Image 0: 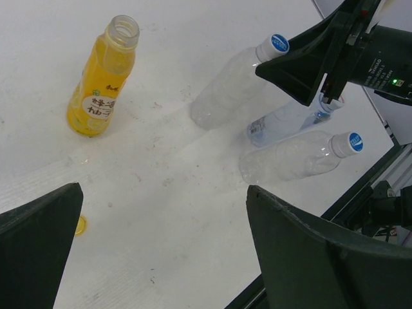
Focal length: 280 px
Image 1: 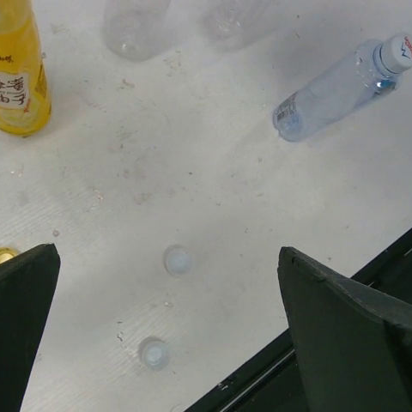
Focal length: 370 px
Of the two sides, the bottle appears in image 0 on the left.
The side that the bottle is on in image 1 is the right.
